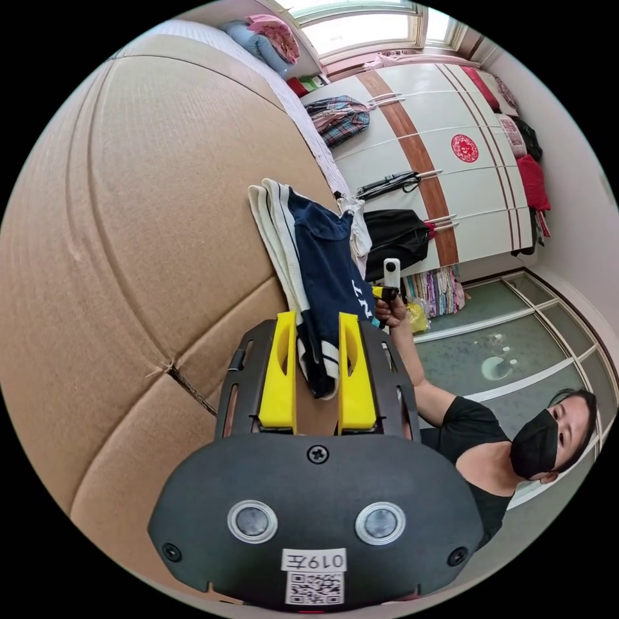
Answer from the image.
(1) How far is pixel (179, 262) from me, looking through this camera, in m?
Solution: It's about 0.164 m away.
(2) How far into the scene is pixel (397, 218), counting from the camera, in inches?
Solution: It's about 71.5 in away.
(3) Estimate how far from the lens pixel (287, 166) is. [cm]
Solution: Roughly 37.1 cm.
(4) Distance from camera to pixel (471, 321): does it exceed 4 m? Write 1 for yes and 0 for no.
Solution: 0
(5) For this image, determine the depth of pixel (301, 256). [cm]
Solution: Somewhere near 32.0 cm.
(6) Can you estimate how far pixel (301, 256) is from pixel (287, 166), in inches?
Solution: Roughly 11.1 in.
